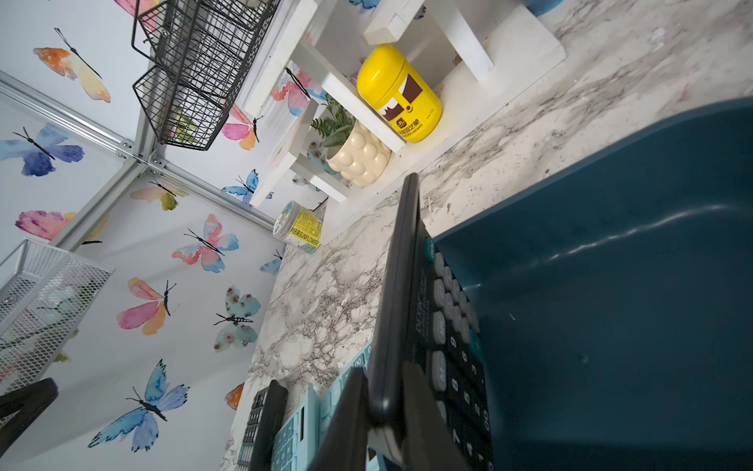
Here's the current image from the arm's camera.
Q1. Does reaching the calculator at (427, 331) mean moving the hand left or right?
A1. right

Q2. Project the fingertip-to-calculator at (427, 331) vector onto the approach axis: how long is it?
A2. 2.3 centimeters

